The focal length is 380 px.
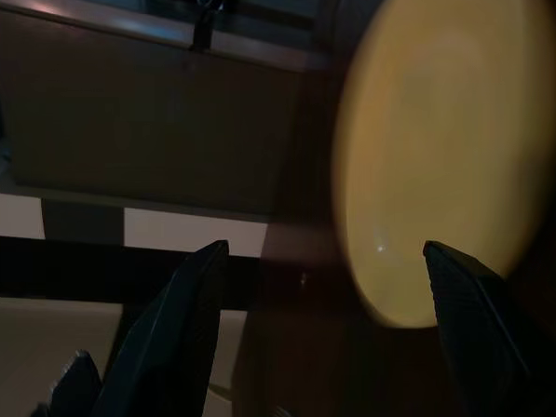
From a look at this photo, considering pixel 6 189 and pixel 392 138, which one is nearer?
pixel 392 138

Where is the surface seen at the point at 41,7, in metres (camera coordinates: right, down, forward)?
(-0.490, -0.416, 0.781)

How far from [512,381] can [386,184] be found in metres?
0.19

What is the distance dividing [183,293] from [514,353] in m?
0.07

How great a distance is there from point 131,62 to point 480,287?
0.91 metres

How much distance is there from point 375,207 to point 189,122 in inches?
29.21

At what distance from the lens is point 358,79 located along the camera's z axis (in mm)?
255

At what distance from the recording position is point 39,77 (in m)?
0.83

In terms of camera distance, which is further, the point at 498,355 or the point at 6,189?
the point at 6,189

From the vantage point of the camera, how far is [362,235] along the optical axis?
0.25m

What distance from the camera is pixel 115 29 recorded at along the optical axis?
2.655ft

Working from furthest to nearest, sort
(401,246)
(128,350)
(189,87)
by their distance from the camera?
(189,87) > (401,246) > (128,350)

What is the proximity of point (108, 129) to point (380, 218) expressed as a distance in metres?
0.81

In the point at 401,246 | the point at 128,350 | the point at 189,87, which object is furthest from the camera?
the point at 189,87

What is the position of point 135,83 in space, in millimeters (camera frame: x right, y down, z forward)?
(-322, -284, 852)

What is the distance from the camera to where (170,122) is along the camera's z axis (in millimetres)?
899

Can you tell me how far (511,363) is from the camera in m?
0.07

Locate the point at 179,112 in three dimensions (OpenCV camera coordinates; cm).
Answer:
(-23.4, -22.9, 89.3)

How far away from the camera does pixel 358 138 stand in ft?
0.85

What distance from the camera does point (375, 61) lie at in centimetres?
23.8

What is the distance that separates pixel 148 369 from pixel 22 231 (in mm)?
1056

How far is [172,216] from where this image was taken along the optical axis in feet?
3.32

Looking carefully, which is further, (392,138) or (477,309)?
(392,138)
